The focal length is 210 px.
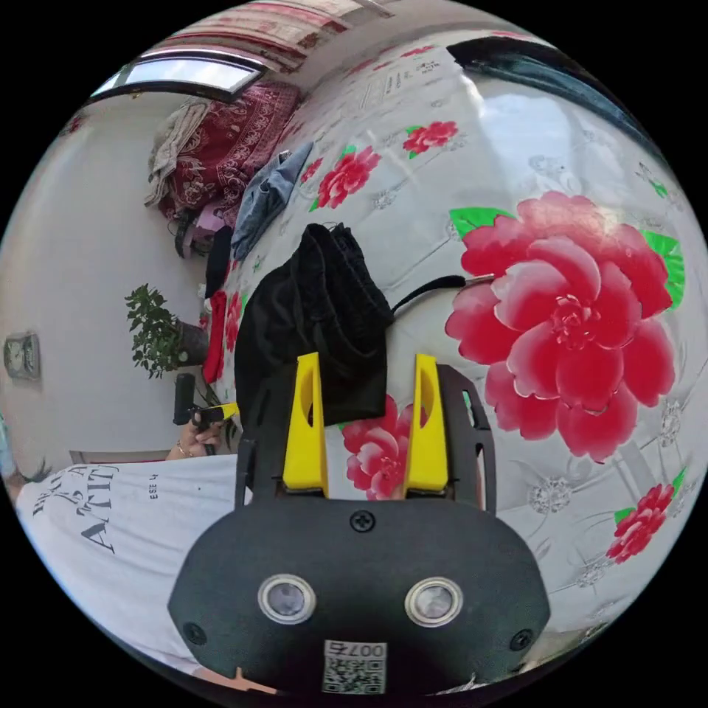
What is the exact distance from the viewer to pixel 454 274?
0.159m

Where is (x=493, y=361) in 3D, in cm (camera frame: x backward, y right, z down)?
(-13.5, 10.6, 0.0)

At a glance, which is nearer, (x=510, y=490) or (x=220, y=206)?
(x=510, y=490)

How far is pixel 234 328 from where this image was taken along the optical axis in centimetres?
59.1

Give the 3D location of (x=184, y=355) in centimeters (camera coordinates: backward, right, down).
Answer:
(-71.1, -71.0, -2.4)

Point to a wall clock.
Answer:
(21, 355)

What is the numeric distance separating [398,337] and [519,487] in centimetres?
16.8

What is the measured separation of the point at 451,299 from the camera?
0.160 metres

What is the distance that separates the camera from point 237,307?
58.5 centimetres

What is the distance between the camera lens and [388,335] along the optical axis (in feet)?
0.669

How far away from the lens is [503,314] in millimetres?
131

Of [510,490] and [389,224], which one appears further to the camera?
[389,224]

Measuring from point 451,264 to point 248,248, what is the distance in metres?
0.640

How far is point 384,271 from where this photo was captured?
21.2 cm

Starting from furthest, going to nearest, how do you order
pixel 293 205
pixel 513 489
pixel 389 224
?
pixel 293 205 > pixel 389 224 > pixel 513 489

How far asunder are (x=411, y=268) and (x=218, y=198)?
1.157 m

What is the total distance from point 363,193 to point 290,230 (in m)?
0.208

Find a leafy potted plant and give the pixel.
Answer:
[156,328]

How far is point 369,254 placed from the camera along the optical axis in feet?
0.749
